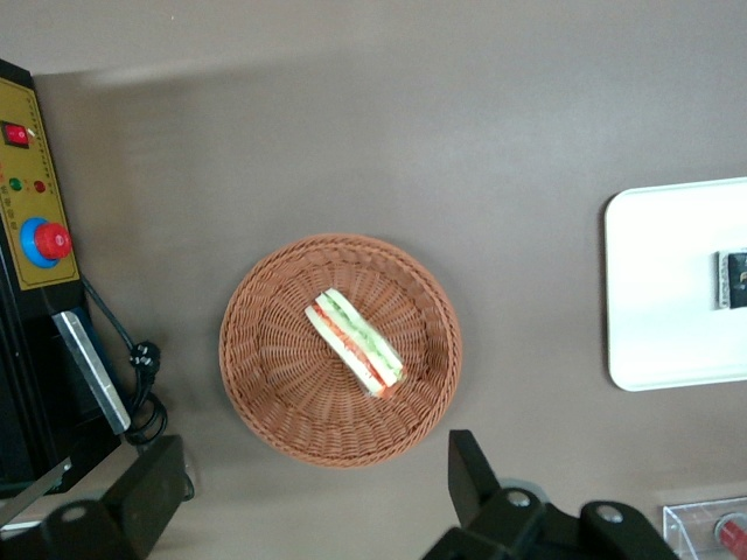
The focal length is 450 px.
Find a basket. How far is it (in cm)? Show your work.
Location: (280, 397)
Opposite edges: (218, 351), (461, 351)
Size in the image = 461 - 218 = 243 px
Actual size ≈ 30.1 cm
Depth = focal length * actual size / size in the image = 450 * 30.1 / 243 = 55.7 cm
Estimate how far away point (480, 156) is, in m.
0.57
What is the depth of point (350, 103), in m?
0.56
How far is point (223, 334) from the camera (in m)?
0.55
